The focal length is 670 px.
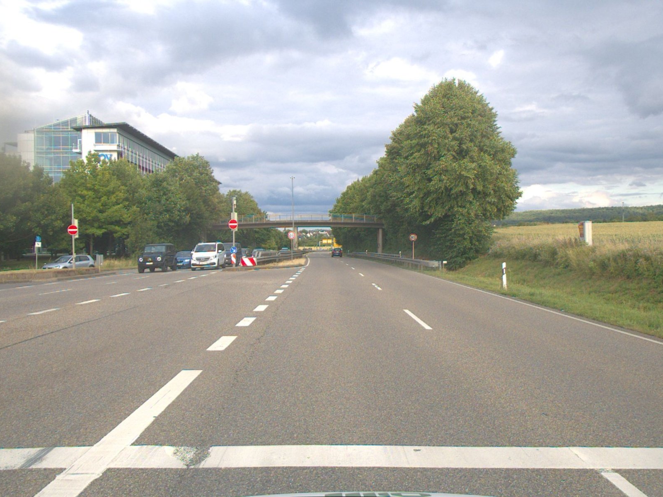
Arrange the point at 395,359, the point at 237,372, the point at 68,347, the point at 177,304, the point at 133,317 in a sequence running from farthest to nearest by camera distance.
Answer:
the point at 177,304, the point at 133,317, the point at 68,347, the point at 395,359, the point at 237,372

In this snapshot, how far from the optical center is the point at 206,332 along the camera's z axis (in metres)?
12.1

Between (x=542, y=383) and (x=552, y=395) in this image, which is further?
(x=542, y=383)

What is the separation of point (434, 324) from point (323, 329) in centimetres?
244

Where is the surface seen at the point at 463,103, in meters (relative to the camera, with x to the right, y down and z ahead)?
(9.63, -10.06, 48.41)

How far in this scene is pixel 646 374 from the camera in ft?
26.8

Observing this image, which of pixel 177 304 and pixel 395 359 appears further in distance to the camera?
pixel 177 304

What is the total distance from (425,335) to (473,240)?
3629 centimetres

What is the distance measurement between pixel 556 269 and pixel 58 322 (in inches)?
899

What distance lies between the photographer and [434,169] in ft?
152

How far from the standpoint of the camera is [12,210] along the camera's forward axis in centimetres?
5730

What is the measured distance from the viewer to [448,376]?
8024 mm

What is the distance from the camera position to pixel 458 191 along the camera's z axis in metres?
45.9

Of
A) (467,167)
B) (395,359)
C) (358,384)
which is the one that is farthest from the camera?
(467,167)

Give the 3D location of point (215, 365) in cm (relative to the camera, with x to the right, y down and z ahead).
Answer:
(-149, 144, 867)

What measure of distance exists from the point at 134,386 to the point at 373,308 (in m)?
10.0

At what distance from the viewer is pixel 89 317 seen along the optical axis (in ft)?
48.7

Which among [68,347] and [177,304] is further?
[177,304]

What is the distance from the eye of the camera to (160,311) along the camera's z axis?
16016mm

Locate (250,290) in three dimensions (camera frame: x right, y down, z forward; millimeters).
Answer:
(-2834, 1413, 23528)

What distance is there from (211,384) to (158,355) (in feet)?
7.73

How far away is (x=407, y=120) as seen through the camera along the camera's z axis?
5600 centimetres

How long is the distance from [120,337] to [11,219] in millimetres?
50028
